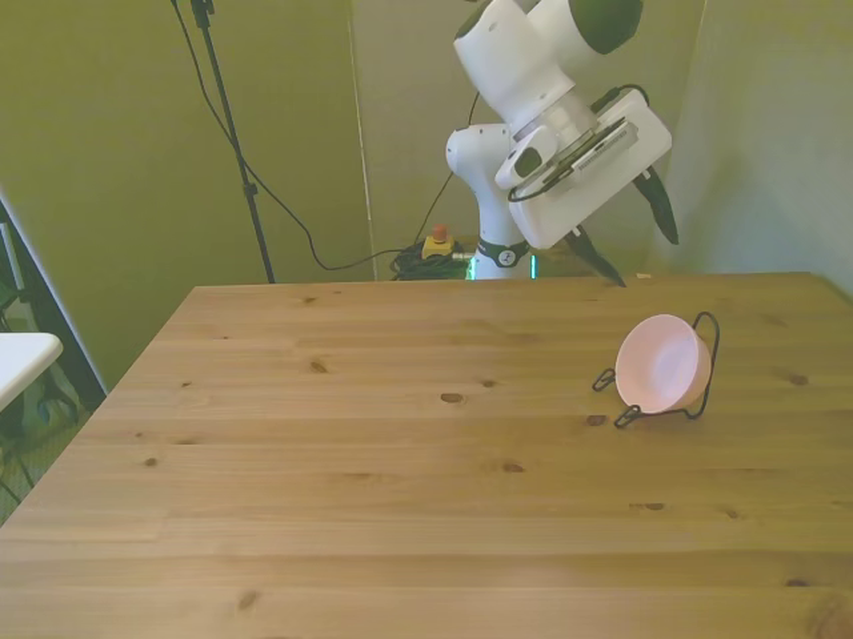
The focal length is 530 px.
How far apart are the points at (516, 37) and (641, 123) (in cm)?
17.3
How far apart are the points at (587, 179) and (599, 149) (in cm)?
3.5
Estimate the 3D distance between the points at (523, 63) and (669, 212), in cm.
24.5
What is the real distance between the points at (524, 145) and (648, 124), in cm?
14.5
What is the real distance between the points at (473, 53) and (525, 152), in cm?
11.7
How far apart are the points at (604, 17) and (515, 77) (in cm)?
11.7
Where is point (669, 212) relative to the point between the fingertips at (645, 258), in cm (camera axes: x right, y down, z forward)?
2.0, -5.3, -2.0
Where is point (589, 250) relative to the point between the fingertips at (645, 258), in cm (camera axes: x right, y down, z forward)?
-7.4, -0.7, -1.9
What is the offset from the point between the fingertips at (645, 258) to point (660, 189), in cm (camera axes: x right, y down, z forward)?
0.6, -7.8, -2.6
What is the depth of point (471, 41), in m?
0.56
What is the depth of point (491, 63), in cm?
55.5
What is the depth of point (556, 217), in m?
0.61
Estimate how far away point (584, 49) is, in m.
0.59
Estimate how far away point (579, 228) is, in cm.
61.8
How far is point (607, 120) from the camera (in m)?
0.59
